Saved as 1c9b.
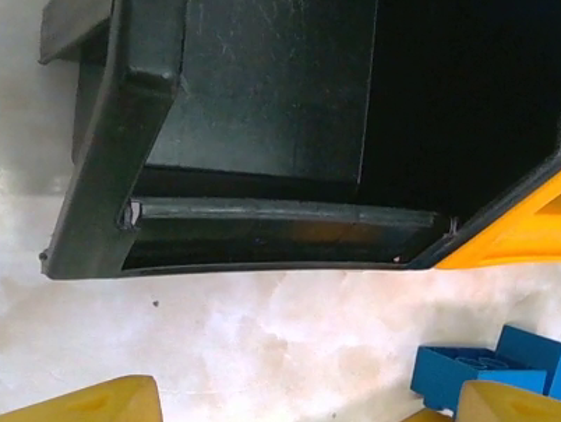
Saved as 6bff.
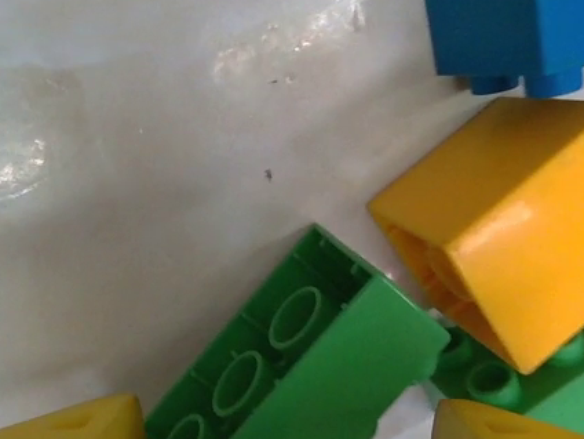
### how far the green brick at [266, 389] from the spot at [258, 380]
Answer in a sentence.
The Euclidean distance from the green brick at [266, 389] to the spot at [258, 380] measures 2 millimetres.

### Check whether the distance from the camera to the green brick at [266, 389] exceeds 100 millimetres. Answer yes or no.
No.

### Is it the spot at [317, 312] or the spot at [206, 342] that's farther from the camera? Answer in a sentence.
Between the spot at [317, 312] and the spot at [206, 342], the object deeper in the scene is the spot at [206, 342].

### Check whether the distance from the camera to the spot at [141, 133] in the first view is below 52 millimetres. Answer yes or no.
No.

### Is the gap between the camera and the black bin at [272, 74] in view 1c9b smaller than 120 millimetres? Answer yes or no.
No.

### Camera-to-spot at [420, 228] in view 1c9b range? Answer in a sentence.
The scene depth at the spot at [420, 228] in view 1c9b is 163 millimetres.

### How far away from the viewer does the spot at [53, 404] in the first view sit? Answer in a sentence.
The camera is separated from the spot at [53, 404] in the first view by 81 millimetres.

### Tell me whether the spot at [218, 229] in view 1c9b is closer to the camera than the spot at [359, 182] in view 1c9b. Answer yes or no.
Yes.

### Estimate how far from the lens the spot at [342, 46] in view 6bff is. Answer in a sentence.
The distance between the lens and the spot at [342, 46] in view 6bff is 105 millimetres.

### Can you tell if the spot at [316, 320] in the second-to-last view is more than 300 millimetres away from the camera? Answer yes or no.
No.

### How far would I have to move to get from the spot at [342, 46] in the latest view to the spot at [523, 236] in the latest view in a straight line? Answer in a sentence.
The vector from the spot at [342, 46] in the latest view to the spot at [523, 236] in the latest view has a length of 49 millimetres.

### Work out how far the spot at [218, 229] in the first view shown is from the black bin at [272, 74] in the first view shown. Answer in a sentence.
The spot at [218, 229] in the first view shown and the black bin at [272, 74] in the first view shown are 68 millimetres apart.

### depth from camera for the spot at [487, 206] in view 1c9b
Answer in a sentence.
The spot at [487, 206] in view 1c9b is at a depth of 155 millimetres.

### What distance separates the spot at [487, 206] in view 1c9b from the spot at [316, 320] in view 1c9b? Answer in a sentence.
A straight line from the spot at [487, 206] in view 1c9b to the spot at [316, 320] in view 1c9b would be 77 millimetres long.

